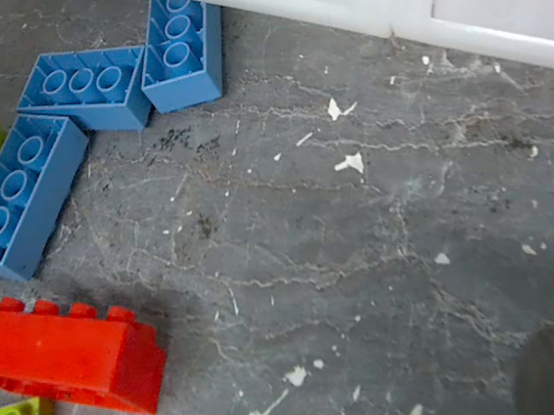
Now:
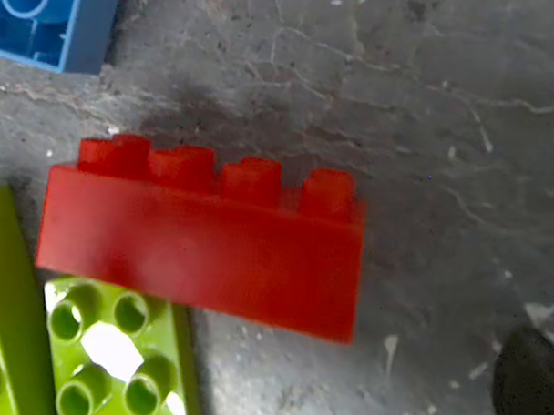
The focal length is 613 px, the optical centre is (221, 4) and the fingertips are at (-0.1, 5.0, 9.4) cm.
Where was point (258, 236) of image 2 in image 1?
[75, 334]
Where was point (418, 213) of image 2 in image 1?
[195, 358]
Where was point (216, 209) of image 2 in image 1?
[57, 322]
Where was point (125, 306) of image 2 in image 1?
out of view
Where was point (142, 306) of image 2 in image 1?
out of view
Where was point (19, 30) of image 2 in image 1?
out of view
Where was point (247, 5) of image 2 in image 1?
[119, 237]
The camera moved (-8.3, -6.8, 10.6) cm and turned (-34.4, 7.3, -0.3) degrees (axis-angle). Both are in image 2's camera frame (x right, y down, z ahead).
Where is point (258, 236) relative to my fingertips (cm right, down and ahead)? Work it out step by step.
Match in image 1: (75, 334)
Lens distortion: small
With the camera's turn undone = (75, 334) rotated by (34.4, -7.3, 0.3) degrees = (9, -59)
Disparity in y = -59 - 236 = -295 px
Pixels from centre = -59 - 4 = -63 px
Depth = (focal length × move down - pixels from centre × move ahead) / disparity = (613 × (-6.8) - (-63) × 10.6) / (-295) = (-4168.4 - (-667.8)) / (-295) = -3500.6 / (-295) = 11.9 cm
Right of the camera ≈ 0.7 cm
Down from the camera ≈ 4.2 cm
Offset = (right, down, depth) - fingertips = (0.7, 4.2, 11.9) - (-0.1, 5.0, 9.4) = (0.8, -0.8, 2.5) cm
Is that point where the fingertips would close? no
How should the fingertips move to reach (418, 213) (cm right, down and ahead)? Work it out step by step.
Match in image 1: (195, 358)
Lens distortion: small
With the camera's turn undone = (195, 358) rotated by (34.4, -7.3, 0.3) degrees = (122, -42)
Disparity in x = 122 - 418 = -296 px
Pixels from centre = 122 - 221 = -99 px
Depth = (focal length × move right - pixels from centre × move ahead) / disparity = (613 × (-8.3) - (-99) × 10.6) / (-296) = (-5087.9 - (-1049.4)) / (-296) = -4038.5 / (-296) = 13.6 cm
Right of the camera ≈ 4.4 cm
Down from the camera ≈ 4.4 cm
Offset = (right, down, depth) - fingertips = (4.4, 4.4, 13.6) - (-0.1, 5.0, 9.4) = (4.5, -0.6, 4.2) cm
Is that point where the fingertips would close? no
